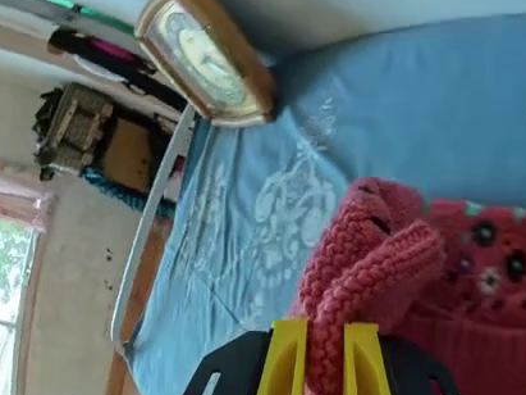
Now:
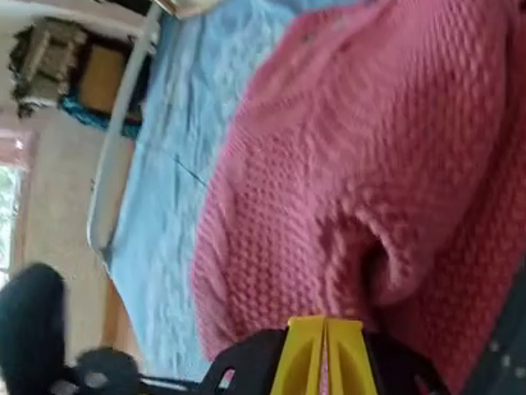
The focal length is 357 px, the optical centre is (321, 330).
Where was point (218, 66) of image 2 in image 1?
[258, 202]
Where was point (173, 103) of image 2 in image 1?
[207, 221]
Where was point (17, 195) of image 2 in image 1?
[31, 253]
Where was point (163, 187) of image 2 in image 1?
[196, 312]
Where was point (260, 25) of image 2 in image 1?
[307, 174]
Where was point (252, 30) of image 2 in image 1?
[298, 176]
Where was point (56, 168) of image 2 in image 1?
[73, 233]
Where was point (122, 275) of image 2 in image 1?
[145, 379]
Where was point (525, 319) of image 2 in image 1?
out of view
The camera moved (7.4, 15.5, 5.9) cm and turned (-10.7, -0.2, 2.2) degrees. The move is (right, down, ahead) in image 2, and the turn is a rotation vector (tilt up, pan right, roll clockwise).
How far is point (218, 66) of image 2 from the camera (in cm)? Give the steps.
In image 1: (258, 202)
Lens distortion: too large to triangulate
Estimated depth ≈ 62.0 cm
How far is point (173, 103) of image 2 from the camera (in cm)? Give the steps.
In image 1: (207, 221)
Lens distortion: too large to triangulate
Estimated depth ≈ 81.1 cm
